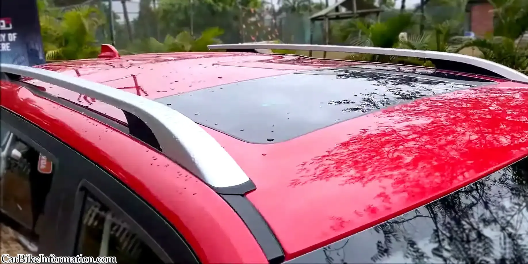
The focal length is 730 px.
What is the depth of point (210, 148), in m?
1.31
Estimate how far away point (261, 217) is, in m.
1.25
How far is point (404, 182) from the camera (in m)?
1.31
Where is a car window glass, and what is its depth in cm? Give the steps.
Location: (306, 100)
Endpoints: (156, 100), (480, 82)
Size in pixels = √((480 − 156)² + (100 − 82)²) = 324 px
Actual size ≈ 76.0 cm
Distance = focal length × actual size ÷ size in pixels = 730 × 76.0 ÷ 324 = 171.2 cm
